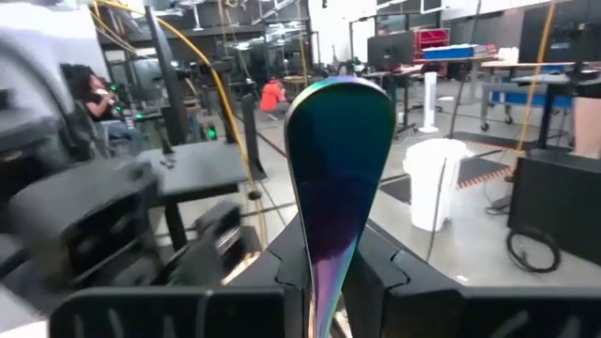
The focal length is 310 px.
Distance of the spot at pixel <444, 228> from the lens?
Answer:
2.3 m
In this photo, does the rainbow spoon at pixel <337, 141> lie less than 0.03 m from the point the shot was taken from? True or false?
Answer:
false
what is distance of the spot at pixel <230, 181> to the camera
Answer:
1.0 m
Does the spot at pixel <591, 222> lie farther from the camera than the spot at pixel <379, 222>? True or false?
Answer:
false
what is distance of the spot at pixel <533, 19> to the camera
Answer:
2.5 m
